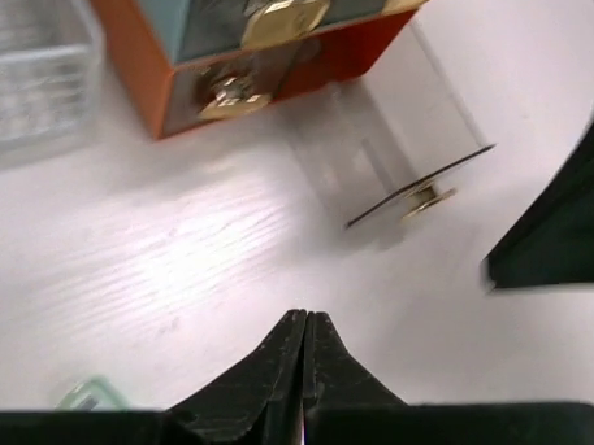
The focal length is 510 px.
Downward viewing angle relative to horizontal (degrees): 62
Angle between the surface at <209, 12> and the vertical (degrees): 0
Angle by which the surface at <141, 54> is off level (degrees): 90
